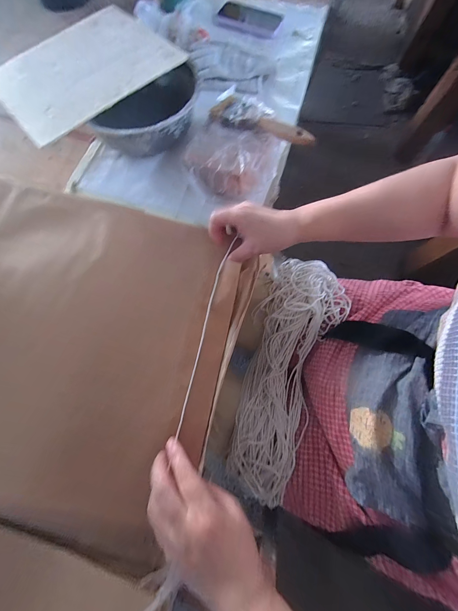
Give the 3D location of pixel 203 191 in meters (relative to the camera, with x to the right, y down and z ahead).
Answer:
(-0.044, -0.192, 0.383)

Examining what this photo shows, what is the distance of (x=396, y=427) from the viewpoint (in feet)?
0.89

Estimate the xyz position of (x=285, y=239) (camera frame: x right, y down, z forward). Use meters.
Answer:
(0.071, -0.088, 0.310)

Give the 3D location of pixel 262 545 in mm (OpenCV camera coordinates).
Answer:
(78, 585, 663)

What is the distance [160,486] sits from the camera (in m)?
0.25

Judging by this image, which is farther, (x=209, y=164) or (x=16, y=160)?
(x=16, y=160)

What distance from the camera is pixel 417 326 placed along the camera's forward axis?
0.30 metres

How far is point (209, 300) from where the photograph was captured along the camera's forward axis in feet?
1.08

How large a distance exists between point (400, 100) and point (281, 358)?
1.72 metres

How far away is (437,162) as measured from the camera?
285 millimetres

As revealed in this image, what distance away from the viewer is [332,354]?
36.4 cm

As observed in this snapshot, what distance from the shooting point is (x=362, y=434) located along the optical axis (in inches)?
11.01

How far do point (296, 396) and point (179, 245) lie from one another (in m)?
0.29

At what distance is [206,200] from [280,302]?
21.2 cm

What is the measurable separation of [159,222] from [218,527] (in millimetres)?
349

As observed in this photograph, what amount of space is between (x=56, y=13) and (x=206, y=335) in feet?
2.97

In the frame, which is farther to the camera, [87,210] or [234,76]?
[234,76]

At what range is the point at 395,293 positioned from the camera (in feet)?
1.24

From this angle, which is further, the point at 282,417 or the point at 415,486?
the point at 282,417

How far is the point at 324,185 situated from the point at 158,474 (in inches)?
61.78

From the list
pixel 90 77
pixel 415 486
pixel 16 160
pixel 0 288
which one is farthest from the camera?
pixel 16 160

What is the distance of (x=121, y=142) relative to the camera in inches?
13.91

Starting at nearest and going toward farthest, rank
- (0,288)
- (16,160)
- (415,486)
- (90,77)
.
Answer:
(415,486)
(0,288)
(90,77)
(16,160)
